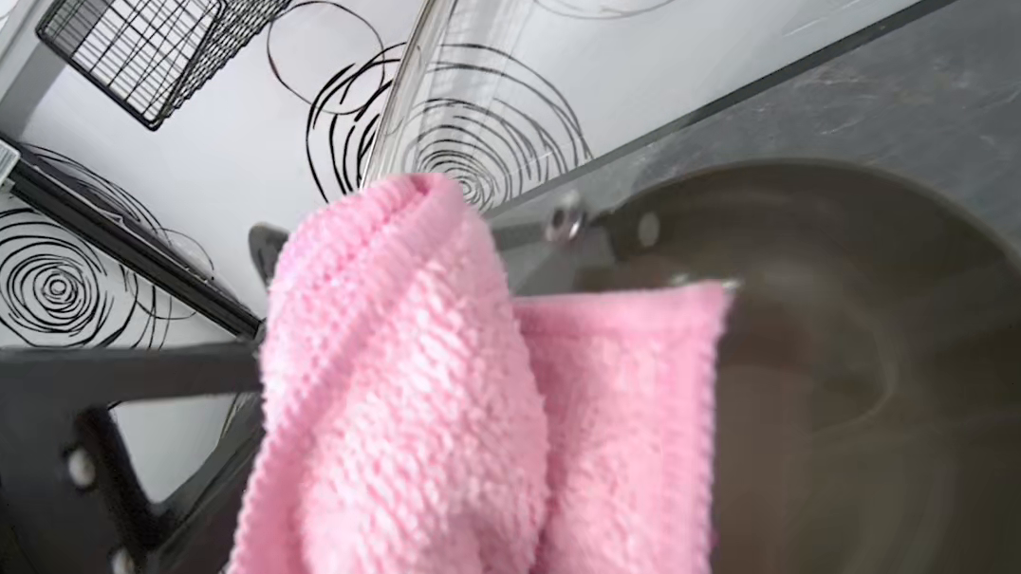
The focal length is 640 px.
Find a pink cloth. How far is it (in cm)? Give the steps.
Location: (476, 496)
Endpoints: (237, 532), (710, 545)
Span in pixels = sqrt((710 - 237)^2 + (545 - 532)^2) = 473 px
Actual span ≈ 6.4 cm
Depth = focal length * actual span / span in pixels = 640 * 6.4 / 473 = 8.7 cm
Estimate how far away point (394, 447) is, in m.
0.08
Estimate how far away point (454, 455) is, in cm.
8.1
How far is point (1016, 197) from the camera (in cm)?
34.8
